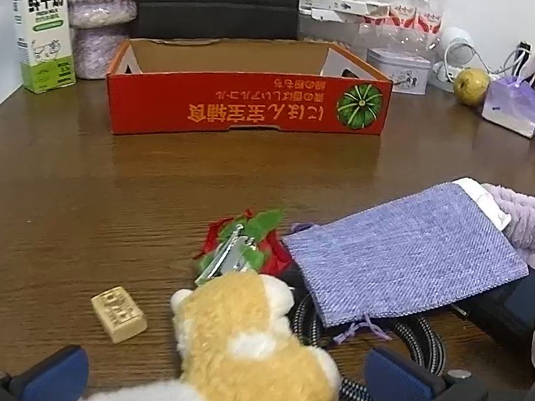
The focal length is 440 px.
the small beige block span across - 0.02 m
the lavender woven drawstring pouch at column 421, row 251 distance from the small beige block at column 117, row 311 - 0.19 m
